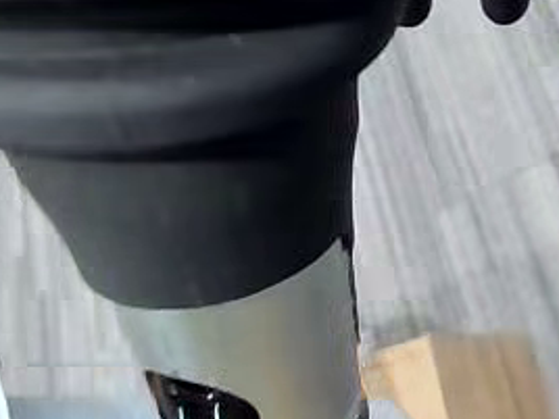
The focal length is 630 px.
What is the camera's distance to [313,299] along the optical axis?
0.069 m

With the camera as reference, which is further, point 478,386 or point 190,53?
point 478,386

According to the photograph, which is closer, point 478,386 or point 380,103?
point 478,386

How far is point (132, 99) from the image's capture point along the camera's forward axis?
5.5cm

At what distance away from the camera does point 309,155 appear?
2.41 inches

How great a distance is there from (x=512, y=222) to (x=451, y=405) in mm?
219

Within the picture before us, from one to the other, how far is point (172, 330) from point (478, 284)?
2.090ft

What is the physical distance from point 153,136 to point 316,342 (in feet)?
0.096

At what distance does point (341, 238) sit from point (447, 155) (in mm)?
663

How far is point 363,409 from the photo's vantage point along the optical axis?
8.6cm

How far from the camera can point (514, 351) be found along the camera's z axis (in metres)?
0.624

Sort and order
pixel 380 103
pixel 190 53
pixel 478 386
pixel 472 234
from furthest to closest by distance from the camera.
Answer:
pixel 380 103, pixel 472 234, pixel 478 386, pixel 190 53

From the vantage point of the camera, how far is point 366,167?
2.574ft

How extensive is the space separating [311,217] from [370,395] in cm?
48.0

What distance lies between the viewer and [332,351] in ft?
0.241

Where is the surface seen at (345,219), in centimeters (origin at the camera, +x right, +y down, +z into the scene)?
(0.7, 0.1, 7.1)

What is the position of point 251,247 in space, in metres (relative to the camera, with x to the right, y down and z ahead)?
(-0.002, 0.003, 0.063)

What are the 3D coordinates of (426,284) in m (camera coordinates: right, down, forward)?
(0.166, 0.085, 0.705)

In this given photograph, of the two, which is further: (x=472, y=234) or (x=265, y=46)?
(x=472, y=234)

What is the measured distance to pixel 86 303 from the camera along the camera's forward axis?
3.670 ft

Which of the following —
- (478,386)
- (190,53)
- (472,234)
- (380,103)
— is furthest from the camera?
(380,103)

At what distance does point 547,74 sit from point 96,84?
0.659 metres

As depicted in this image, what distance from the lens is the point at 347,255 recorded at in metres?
0.074
